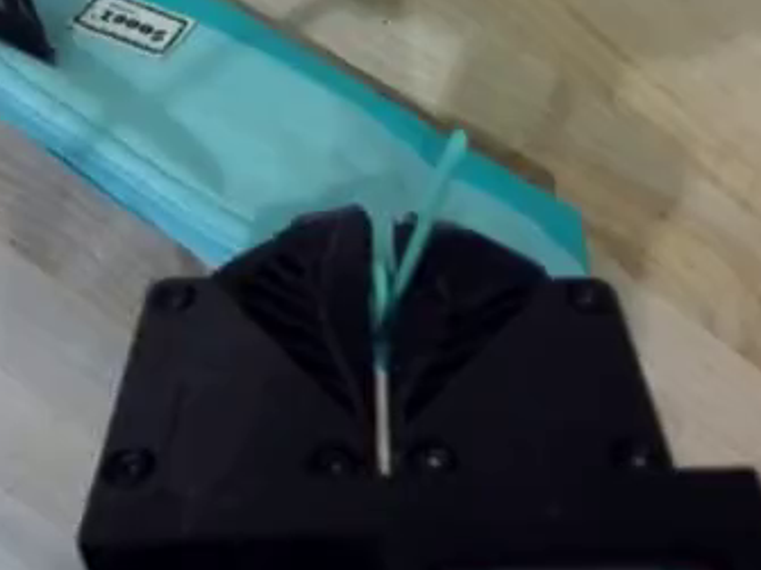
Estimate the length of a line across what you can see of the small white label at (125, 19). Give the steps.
Real size ≈ 3.2 cm
Endpoints: (87, 5), (180, 40)
Apparent size = √((180 − 87)² + (40 − 5)²) = 99 px
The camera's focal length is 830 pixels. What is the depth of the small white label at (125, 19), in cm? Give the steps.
Distance = focal length × real size ÷ apparent size = 830 × 3.2 ÷ 99 = 26.8 cm
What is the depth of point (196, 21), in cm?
27.0
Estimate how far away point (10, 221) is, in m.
0.33
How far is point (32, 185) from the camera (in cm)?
32.3
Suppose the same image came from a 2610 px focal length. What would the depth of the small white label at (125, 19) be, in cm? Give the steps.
Distance = focal length × real size ÷ apparent size = 2610 × 3.2 ÷ 99 = 84.4 cm
